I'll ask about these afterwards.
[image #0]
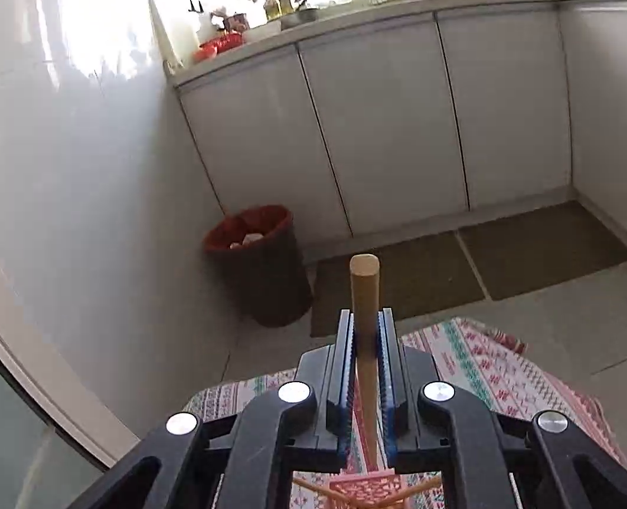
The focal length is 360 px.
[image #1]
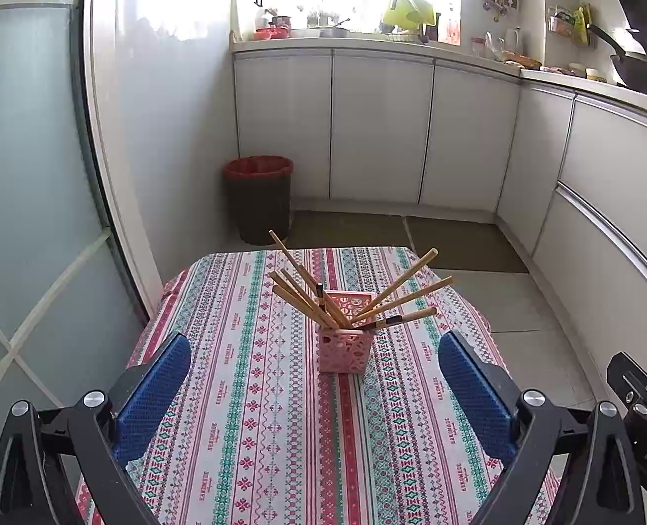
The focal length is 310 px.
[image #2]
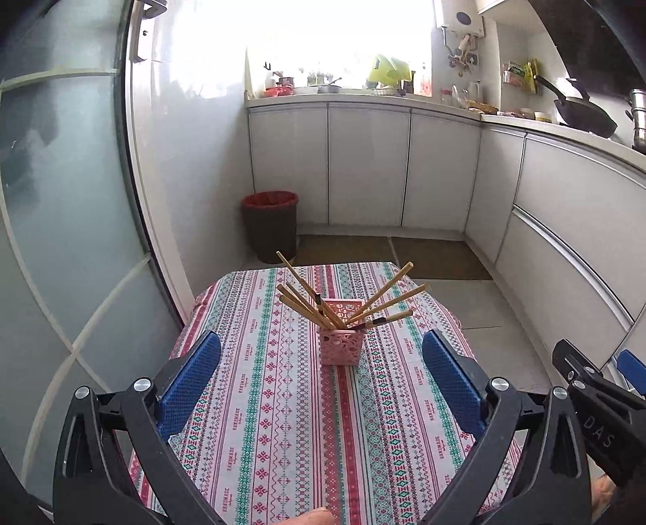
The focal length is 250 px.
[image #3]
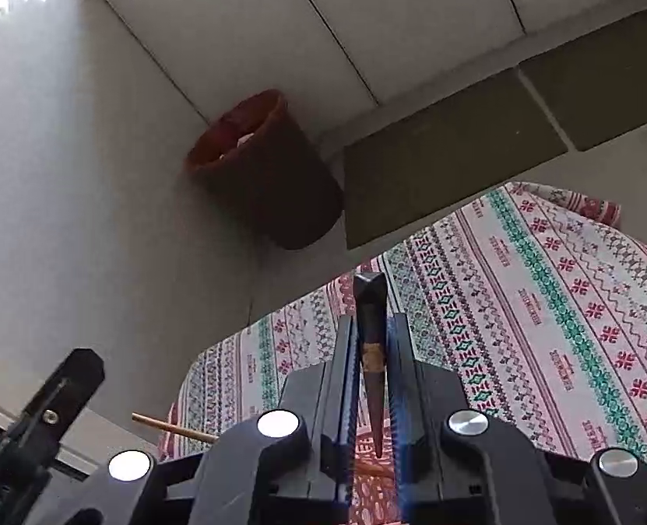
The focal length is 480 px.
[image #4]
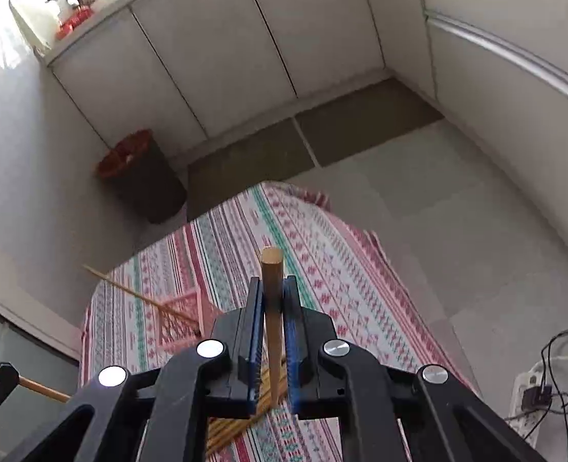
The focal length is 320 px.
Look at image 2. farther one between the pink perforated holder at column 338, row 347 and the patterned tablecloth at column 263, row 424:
pink perforated holder
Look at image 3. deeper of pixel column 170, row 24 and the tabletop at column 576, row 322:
pixel column 170, row 24
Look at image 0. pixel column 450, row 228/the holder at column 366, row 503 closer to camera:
holder at column 366, row 503
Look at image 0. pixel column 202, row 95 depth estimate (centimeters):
99.9
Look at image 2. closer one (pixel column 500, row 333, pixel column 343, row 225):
pixel column 500, row 333
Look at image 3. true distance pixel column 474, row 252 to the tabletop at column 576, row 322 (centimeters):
13.3
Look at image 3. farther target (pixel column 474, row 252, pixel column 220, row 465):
pixel column 474, row 252
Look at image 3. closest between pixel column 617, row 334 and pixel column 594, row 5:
pixel column 617, row 334
